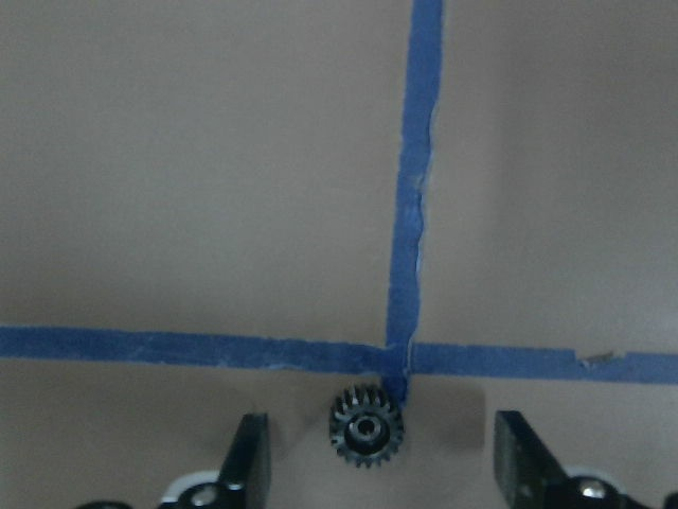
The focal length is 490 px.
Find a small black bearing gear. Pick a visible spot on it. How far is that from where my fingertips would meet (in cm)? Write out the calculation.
Where the fingertips would meet: at (379, 432), depth ~ 16.0 cm
Small black bearing gear: at (366, 419), depth ~ 14.9 cm
Forward = object depth - fingertip depth = 14.9 - 16.0 = -1.1 cm
Right of the fingertips ~ -0.5 cm
Down from the fingertips ~ -0.8 cm
Distance = sqrt(forward**2 + right**2 + down**2) = sqrt((-1.1)**2 + (-0.5)**2 + (-0.8)**2) = 1.4 cm
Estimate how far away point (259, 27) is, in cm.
13.6
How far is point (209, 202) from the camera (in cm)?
14.2
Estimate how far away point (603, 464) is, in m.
0.159
